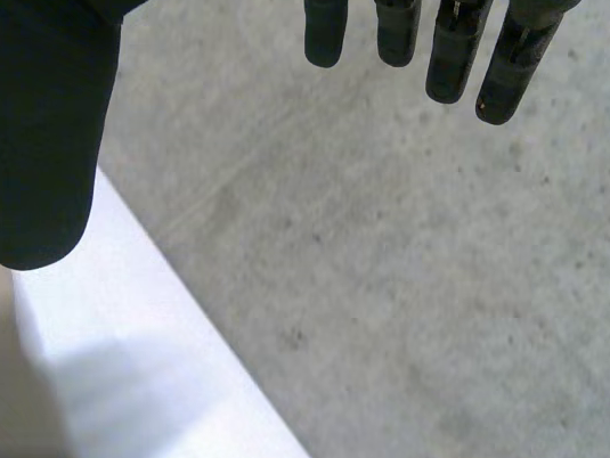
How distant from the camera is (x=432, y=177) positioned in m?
0.51

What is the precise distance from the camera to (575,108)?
0.48 meters

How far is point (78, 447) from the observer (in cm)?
30.2

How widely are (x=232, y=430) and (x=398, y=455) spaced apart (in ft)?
0.64

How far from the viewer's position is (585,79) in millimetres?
477

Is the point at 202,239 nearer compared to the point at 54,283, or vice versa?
the point at 54,283

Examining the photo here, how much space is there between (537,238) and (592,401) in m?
0.18

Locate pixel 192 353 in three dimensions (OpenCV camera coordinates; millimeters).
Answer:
(-120, 133, 481)

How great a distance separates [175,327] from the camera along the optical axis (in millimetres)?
490

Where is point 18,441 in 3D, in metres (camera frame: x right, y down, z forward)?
(-0.173, 0.129, 0.272)

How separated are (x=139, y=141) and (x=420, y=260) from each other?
388mm

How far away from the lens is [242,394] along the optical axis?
0.50 m

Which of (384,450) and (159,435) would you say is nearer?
(159,435)

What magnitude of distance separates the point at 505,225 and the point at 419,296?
12.3 centimetres

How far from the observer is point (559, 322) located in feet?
1.55

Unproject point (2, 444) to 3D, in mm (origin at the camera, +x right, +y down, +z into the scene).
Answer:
(-177, 126, 263)

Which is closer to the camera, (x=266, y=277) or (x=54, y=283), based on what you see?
(x=54, y=283)

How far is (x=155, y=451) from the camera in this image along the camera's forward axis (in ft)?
1.15

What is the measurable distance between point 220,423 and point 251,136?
1.074ft

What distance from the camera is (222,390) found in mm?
479

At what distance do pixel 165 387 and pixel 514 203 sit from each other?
0.40 meters
